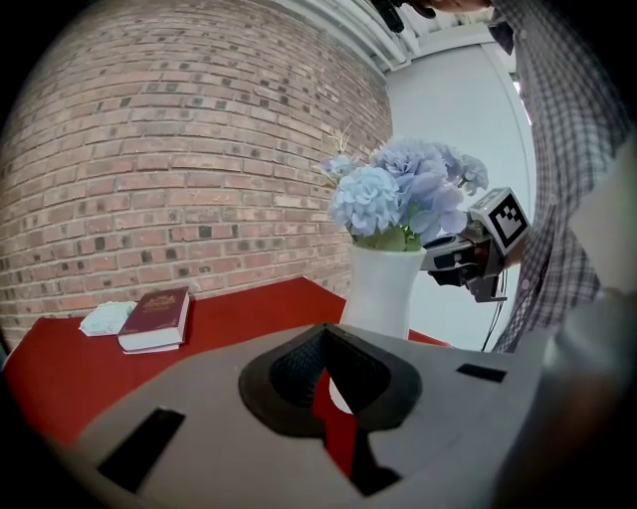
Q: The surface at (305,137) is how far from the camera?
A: about 58.1 centimeters
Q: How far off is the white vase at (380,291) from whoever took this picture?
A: about 12.2 centimeters
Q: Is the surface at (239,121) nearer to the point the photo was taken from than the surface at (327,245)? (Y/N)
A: Y
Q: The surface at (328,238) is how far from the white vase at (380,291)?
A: about 66.4 centimeters
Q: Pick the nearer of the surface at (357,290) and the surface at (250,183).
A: the surface at (357,290)
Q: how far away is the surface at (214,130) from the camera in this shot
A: about 36.0 centimeters
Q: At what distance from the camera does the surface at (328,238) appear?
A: about 77.7 centimeters
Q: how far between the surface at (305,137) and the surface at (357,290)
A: about 72.1 centimeters
